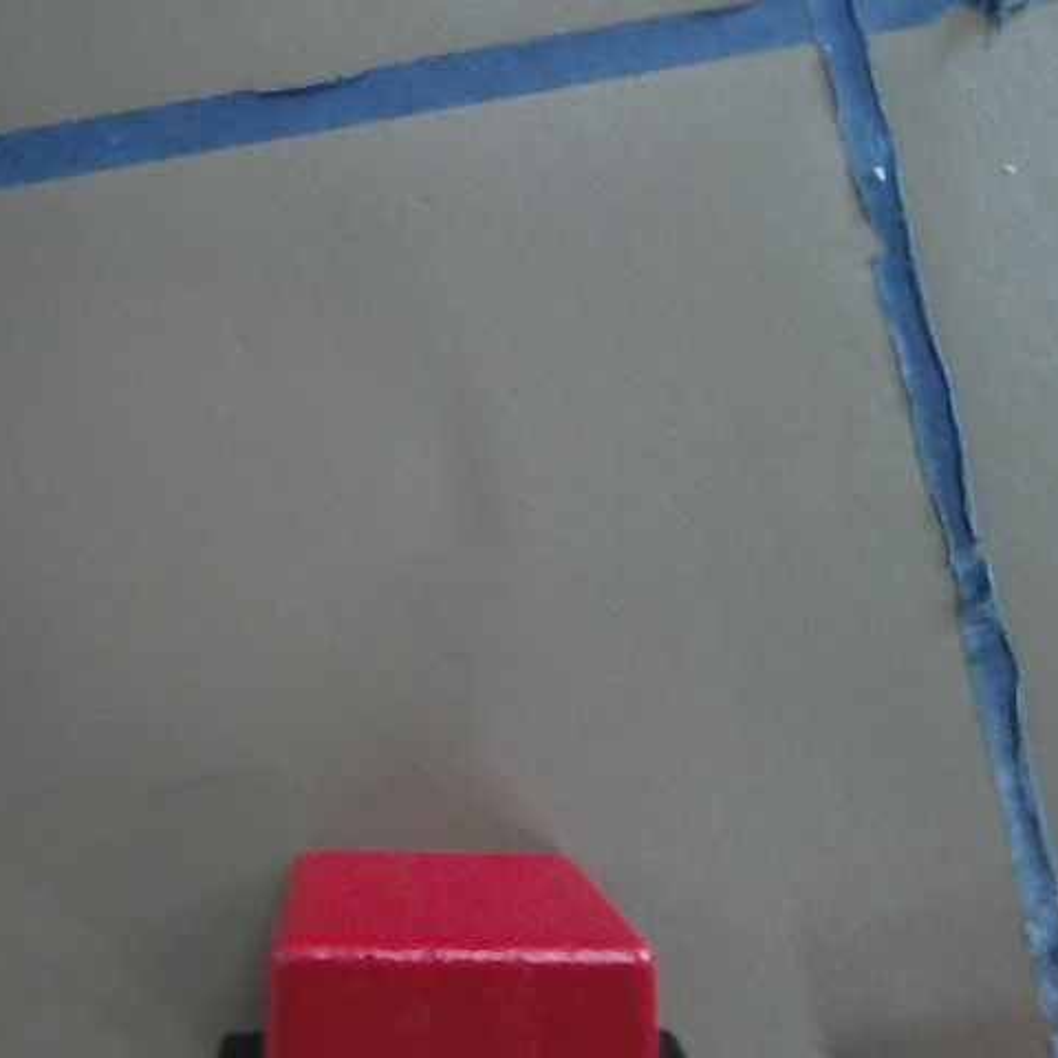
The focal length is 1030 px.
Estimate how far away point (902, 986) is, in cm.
18.1
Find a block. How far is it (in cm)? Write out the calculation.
Location: (408, 953)
Endpoints: (272, 954), (651, 954)
Apparent span = 651 − 272 = 379 px
True span ≈ 5.0 cm
Distance from the camera = focal length × true span ÷ apparent span = 1030 × 5.0 ÷ 379 = 13.6 cm
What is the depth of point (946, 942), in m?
0.182
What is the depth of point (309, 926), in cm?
14.1
